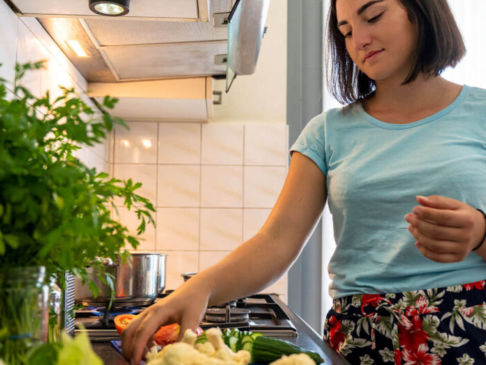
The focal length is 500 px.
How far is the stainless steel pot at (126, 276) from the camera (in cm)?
131.4
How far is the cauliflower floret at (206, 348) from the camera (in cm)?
58.7
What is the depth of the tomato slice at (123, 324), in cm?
98.1
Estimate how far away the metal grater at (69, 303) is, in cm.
95.2
